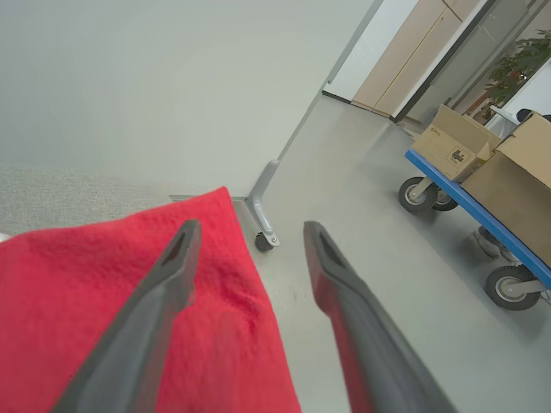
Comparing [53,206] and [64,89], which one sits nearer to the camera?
[53,206]

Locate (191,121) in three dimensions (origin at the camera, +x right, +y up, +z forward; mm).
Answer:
(-184, 188, 607)

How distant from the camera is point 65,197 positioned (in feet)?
0.91

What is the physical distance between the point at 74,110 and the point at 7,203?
1.029 ft

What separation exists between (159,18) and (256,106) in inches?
10.90

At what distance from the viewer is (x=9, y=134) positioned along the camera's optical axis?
438 mm

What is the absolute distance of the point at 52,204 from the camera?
0.855 ft

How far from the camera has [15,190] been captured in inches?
9.89

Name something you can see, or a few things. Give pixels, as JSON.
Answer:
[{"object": "blue cart", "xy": [500, 236]}, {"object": "garment", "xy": [18, 320]}, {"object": "caster", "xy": [262, 217]}]

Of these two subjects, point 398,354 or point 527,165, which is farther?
point 527,165

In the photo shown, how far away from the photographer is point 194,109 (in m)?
0.59

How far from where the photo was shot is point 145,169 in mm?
629

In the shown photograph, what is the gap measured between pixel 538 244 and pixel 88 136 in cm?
124.3

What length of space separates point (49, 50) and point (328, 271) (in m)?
0.55

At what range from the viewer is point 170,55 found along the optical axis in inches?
19.41

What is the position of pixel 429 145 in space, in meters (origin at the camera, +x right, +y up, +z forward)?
(0.640, 0.256, 1.259)

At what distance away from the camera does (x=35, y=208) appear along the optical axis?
247mm

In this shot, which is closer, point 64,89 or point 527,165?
point 64,89
